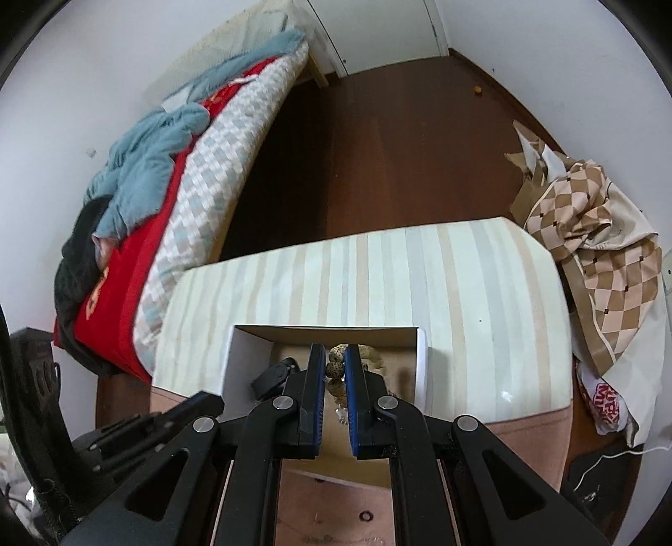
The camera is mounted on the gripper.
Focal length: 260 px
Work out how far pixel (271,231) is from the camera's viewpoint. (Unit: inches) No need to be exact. 42 in
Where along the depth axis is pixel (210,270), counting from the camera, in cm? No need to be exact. 41 cm
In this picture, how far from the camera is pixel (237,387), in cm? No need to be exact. 23 cm
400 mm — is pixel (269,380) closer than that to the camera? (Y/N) Y
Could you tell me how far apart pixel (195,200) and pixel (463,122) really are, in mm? 1164 mm
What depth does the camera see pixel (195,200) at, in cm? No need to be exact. 53 cm
